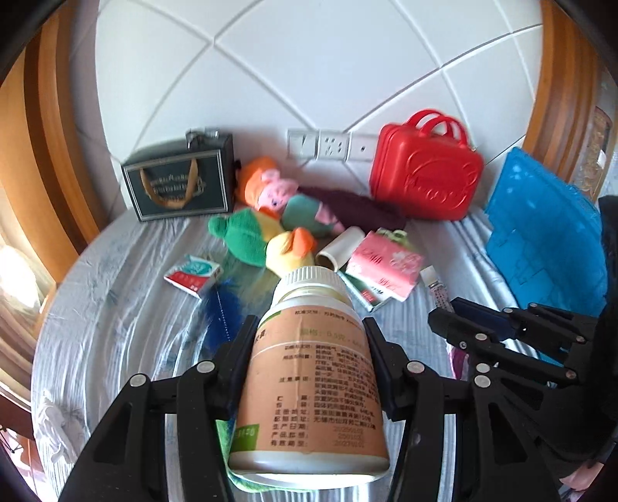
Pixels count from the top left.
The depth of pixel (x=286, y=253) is 37.9 cm.
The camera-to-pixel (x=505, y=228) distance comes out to 40.2 cm.
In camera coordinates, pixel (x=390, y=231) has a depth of 45.4 cm.
